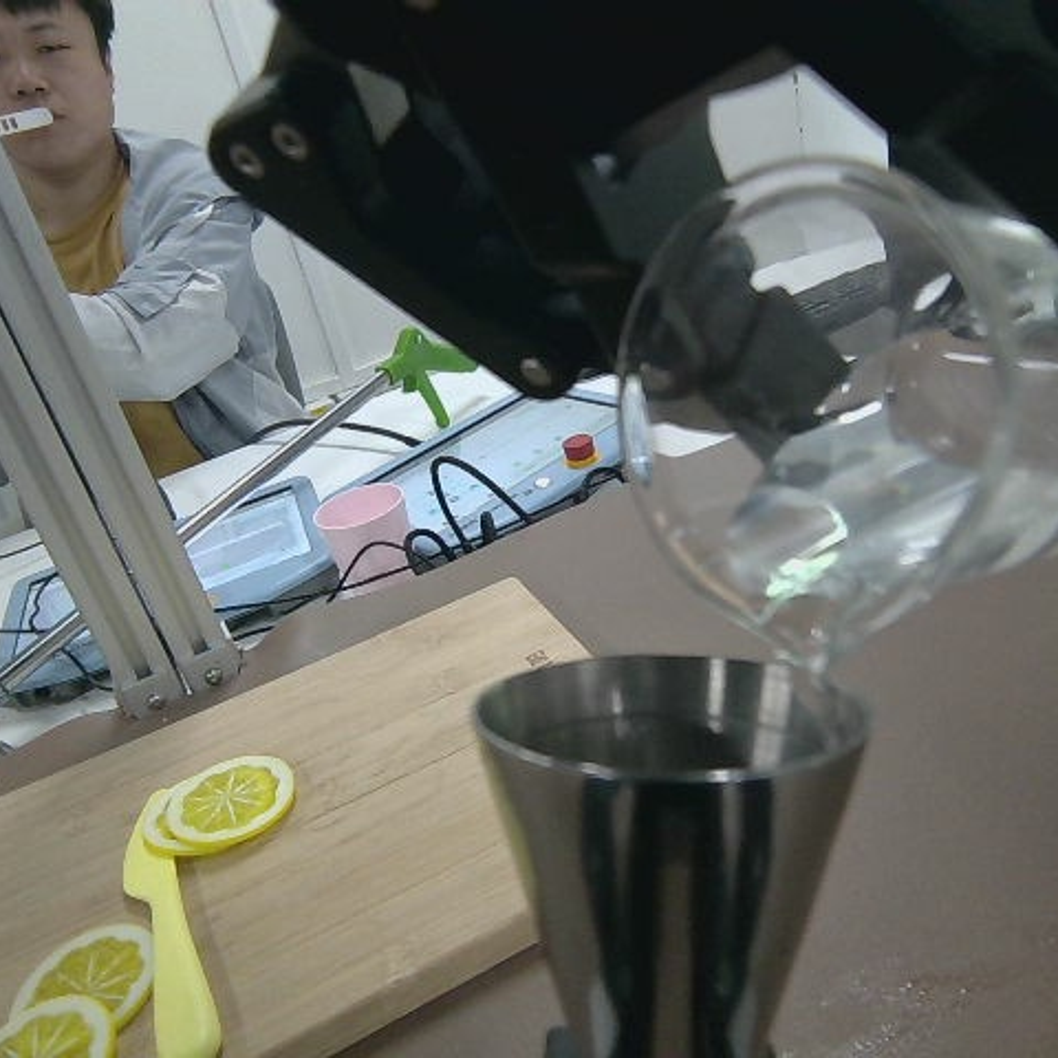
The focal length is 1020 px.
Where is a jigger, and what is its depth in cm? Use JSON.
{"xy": [673, 787], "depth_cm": 9.9}
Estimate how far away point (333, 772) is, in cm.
48.6
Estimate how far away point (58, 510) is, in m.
0.527
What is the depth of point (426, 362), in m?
1.140
